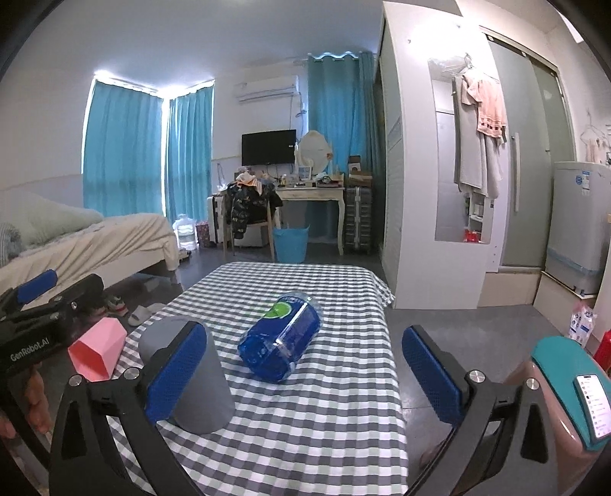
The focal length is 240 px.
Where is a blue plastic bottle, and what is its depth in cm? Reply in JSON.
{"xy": [272, 348], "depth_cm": 21.8}
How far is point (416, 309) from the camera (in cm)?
132.4
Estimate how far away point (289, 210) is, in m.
2.86
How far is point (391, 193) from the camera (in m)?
1.64
